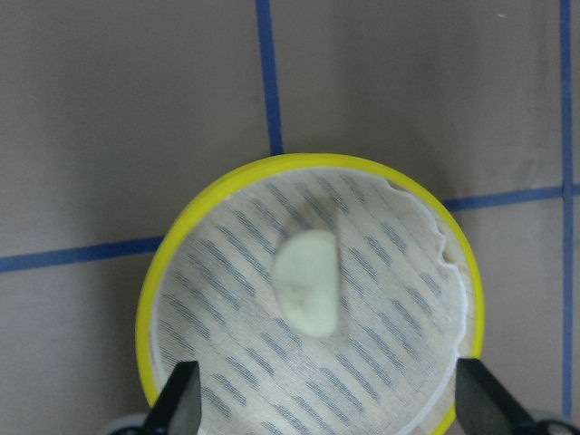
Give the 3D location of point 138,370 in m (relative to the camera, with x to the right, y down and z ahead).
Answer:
(-0.110, 0.108, 0.295)

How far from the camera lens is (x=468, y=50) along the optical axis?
1.042 ft

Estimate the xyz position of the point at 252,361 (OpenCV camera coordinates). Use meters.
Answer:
(-0.028, 0.097, 0.282)

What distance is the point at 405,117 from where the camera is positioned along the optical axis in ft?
1.028

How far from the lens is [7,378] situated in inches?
10.96

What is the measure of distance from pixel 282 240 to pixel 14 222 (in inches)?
6.77

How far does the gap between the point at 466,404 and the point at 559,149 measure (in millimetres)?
289

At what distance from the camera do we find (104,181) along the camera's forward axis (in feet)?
0.906

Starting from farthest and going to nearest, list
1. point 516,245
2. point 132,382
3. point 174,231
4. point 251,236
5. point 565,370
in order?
point 565,370 > point 516,245 > point 132,382 > point 251,236 > point 174,231

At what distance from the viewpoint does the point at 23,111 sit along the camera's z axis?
0.857ft

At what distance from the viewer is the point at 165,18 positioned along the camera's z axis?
272mm

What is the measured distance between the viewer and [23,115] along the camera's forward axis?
0.262 m

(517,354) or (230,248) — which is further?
(517,354)

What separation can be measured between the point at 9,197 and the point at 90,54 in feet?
0.341

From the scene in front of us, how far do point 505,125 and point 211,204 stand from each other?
0.240m

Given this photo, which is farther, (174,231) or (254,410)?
(254,410)

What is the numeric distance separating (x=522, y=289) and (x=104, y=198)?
336 millimetres

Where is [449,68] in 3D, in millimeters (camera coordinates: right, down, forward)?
(117, -112, 316)

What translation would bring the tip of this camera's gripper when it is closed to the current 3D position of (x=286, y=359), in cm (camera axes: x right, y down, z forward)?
(-1.7, 3.9, 12.6)

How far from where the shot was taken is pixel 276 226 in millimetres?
274

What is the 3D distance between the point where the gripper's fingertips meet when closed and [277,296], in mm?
120

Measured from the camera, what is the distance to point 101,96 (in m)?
0.269

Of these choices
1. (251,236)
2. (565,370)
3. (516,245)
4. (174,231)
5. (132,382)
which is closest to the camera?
(174,231)

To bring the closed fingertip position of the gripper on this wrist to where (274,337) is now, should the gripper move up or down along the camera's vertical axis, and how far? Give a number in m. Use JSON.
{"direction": "down", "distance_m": 0.023}

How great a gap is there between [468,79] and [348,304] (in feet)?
0.639

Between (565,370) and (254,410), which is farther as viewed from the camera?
(565,370)

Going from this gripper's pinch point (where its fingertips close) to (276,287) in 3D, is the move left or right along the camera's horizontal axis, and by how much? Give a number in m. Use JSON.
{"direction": "left", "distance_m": 0.023}
